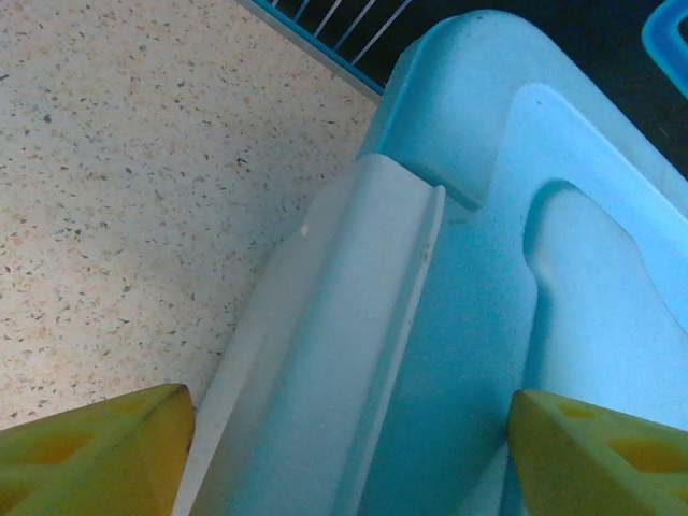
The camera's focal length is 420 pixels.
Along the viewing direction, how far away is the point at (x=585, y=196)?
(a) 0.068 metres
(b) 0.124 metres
(b) 0.124 metres
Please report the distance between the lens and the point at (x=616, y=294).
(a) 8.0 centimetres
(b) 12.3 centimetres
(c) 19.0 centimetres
(b) 12.3 centimetres
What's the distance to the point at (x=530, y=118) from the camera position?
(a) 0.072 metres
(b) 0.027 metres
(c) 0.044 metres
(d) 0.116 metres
(d) 0.116 metres
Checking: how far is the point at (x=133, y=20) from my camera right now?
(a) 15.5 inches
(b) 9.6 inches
(b) 9.6 inches
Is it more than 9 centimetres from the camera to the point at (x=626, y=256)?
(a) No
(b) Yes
(b) Yes
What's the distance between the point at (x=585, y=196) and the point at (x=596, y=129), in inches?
0.8 inches.
